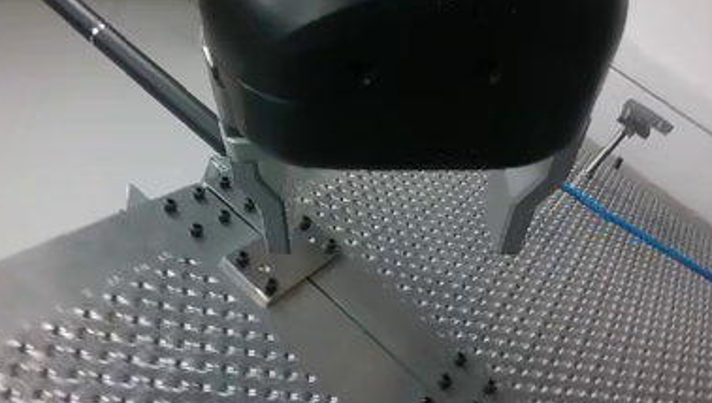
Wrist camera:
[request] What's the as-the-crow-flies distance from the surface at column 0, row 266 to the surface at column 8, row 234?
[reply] That's roughly 943 mm.
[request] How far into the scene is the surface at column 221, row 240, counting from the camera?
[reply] It's 438 mm away.
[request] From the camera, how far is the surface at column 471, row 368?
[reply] I'd estimate 455 mm.
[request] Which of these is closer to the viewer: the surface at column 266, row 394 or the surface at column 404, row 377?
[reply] the surface at column 266, row 394
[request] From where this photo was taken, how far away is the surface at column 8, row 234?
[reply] Somewhere near 1150 mm.
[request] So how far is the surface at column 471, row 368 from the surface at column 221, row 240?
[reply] I'd say 222 mm.
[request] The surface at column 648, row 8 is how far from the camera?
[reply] 1485 mm from the camera.
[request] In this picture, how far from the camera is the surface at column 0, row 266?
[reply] 342 mm, roughly.
